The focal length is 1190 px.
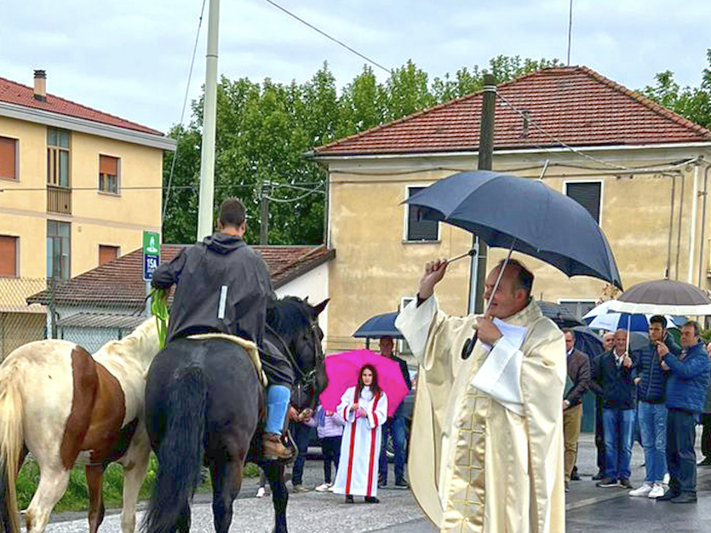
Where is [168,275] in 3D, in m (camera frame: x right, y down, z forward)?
(-1.16, 0.06, 7.32)

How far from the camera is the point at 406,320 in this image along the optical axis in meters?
5.96

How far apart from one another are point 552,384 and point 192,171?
5625 centimetres

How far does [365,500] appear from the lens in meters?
12.1

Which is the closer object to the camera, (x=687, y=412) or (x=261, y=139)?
(x=687, y=412)

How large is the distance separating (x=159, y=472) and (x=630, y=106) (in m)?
29.5

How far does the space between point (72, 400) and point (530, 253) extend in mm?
2968

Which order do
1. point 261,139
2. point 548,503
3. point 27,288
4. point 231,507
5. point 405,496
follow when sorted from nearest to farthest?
1. point 548,503
2. point 231,507
3. point 405,496
4. point 27,288
5. point 261,139

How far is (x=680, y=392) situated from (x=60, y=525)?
660 cm

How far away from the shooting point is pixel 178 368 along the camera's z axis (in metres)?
7.02

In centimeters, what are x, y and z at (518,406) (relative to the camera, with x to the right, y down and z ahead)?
(76, 65, 557)

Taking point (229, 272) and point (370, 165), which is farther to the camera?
point (370, 165)

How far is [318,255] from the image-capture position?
34.9m

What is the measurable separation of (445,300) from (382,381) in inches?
849

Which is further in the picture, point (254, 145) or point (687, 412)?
point (254, 145)

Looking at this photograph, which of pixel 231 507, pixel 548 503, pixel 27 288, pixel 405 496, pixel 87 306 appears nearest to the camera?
pixel 548 503

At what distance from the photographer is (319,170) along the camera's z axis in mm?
55236

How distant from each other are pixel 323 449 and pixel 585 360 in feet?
10.4

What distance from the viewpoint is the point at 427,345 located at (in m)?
5.96

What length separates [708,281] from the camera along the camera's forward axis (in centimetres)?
3383

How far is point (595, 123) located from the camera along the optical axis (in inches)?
1333

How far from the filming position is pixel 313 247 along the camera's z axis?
36.7 metres

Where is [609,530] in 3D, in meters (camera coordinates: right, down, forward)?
(2.21, 2.31, 10.51)
